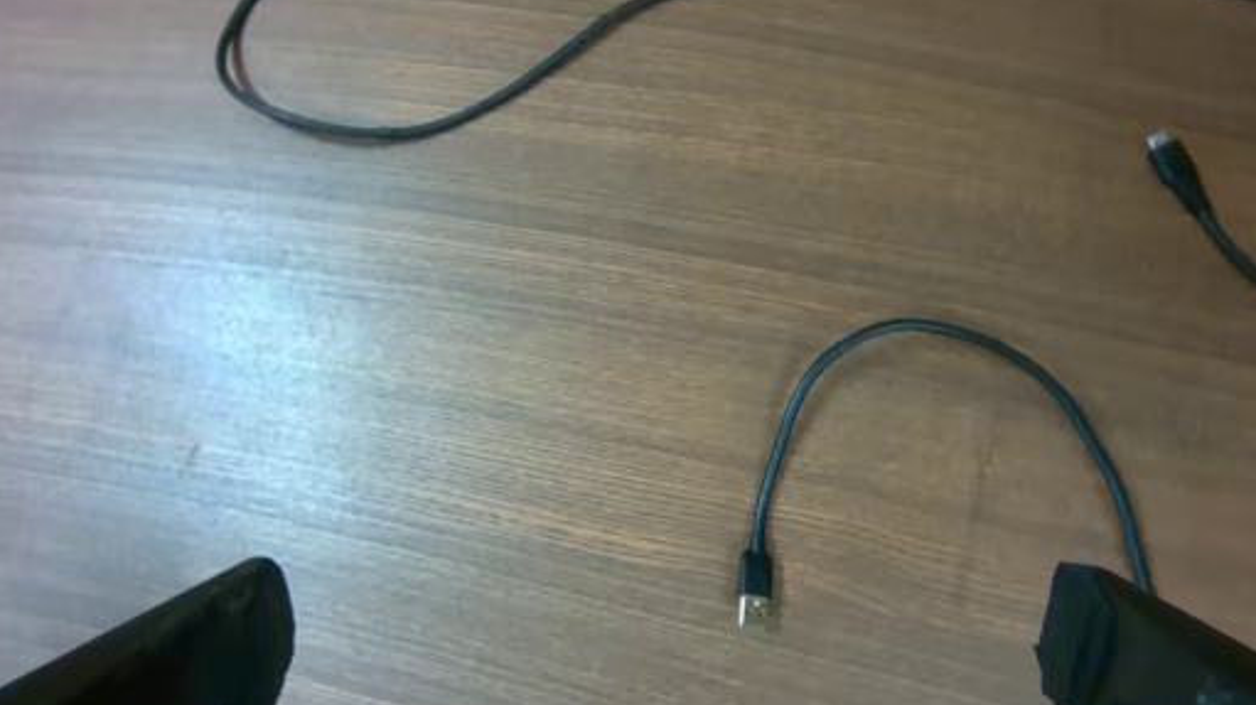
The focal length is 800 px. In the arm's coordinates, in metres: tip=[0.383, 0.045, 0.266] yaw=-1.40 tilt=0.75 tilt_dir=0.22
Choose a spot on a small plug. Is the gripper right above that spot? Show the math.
Small plug: pixel (753, 558)
Where the gripper would land: (709, 581)
Error right in the image: about 0.020 m
Error up in the image: about 0.010 m
Image right, in the arm's axes = (cos(yaw), sin(yaw)) = (cos(-1.40), sin(-1.40)) = (0.170, -0.985)
Image up, in the arm's axes = (-sin(yaw), cos(yaw)) = (0.985, 0.170)
Move = error right * image right + error up * image up = 0.020 * (0.170, -0.985) + 0.010 * (0.985, 0.170) = (0.013, -0.018) m
New position = tip + move = (0.383, 0.045) + (0.013, -0.018) = (0.396, 0.027) m
Length of the move = sqrt(0.013^2 + (-0.018)^2) = 0.022 m
Lined up (within 0.02 m)? 0.022 >= 0.02, so no
